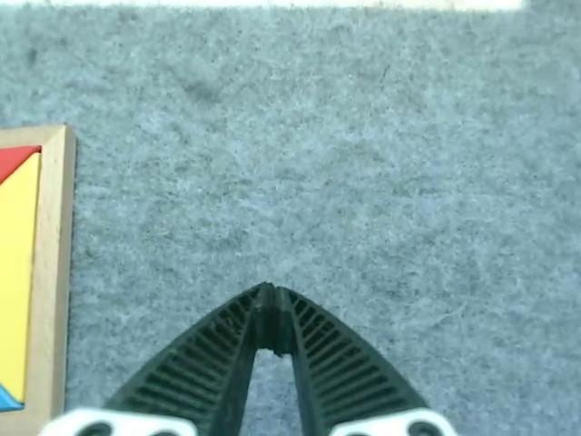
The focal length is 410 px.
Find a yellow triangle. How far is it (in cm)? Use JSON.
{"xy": [19, 190], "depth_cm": 16.0}
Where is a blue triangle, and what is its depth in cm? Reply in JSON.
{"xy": [9, 404], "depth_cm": 14.0}
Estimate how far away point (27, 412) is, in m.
0.140
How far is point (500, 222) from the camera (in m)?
0.165
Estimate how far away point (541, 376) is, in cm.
15.0
